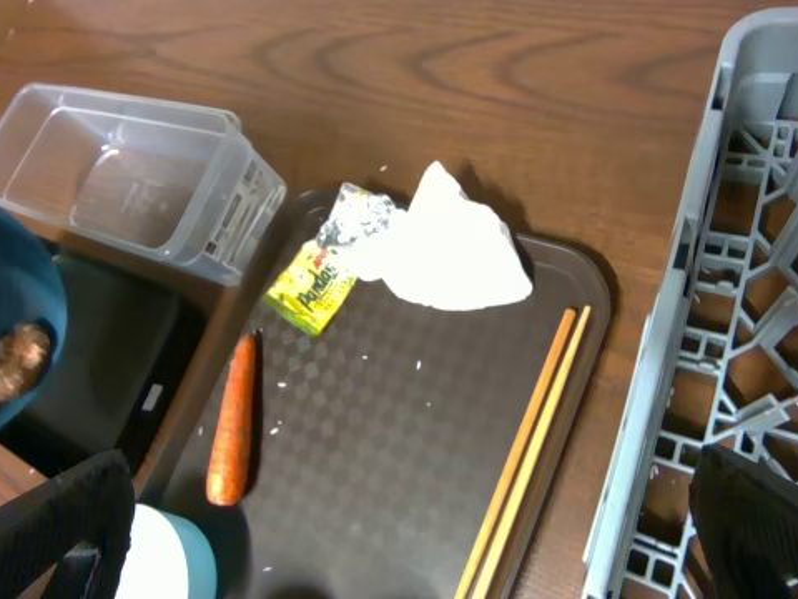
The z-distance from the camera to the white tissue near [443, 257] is 40 cm.
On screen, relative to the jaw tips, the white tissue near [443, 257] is higher.
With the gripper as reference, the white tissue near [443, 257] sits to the right.
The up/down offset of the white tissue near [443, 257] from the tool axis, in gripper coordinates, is 7 cm down.
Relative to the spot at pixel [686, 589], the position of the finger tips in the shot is higher.
